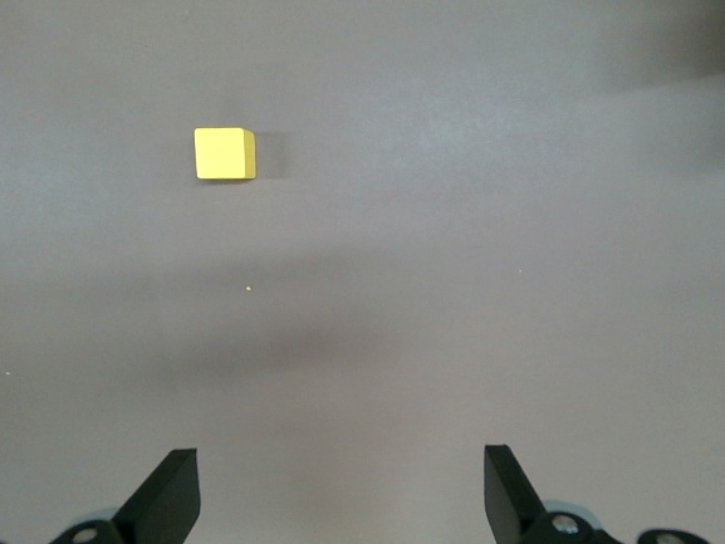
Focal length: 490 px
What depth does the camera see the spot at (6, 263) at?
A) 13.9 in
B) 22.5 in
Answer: B
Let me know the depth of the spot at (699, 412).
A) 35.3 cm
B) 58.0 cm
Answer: B
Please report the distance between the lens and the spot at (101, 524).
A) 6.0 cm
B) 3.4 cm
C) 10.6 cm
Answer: C
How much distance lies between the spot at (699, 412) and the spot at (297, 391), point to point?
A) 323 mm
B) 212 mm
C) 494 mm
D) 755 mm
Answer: C
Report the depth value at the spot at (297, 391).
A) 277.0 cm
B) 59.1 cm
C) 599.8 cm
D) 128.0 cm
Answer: B
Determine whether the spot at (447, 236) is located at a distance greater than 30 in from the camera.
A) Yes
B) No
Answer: B
